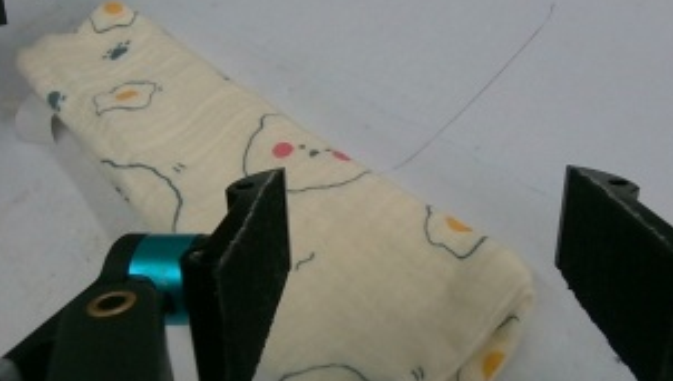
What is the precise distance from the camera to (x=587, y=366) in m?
0.130

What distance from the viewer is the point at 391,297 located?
0.138 meters

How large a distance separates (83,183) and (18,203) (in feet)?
0.117

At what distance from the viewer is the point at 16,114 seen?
0.994ft

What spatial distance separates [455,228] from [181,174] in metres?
0.105

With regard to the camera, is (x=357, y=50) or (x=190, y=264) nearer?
(x=190, y=264)

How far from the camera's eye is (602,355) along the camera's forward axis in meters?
0.131

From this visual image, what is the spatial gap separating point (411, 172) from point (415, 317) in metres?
0.070

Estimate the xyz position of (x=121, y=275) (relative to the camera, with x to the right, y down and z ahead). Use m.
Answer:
(-0.032, 0.013, 0.076)

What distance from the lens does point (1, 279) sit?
22.3 cm

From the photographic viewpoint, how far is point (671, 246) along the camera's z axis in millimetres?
66

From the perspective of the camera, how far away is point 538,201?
0.164 metres

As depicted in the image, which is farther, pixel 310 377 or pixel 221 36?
pixel 221 36

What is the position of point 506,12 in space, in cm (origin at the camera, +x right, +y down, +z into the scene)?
(8.2, -8.6, 22.6)

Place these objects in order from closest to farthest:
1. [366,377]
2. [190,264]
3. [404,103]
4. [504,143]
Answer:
[190,264] → [366,377] → [504,143] → [404,103]

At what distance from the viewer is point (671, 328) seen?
0.066 m

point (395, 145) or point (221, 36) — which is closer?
point (395, 145)

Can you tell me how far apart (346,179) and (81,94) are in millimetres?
153

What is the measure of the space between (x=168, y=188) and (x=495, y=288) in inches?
4.76

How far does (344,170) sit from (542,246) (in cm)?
7.2

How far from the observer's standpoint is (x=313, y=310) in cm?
13.9

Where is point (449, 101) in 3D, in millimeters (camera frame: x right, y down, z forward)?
(48, -38, 203)

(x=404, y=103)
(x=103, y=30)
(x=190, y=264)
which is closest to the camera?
(x=190, y=264)
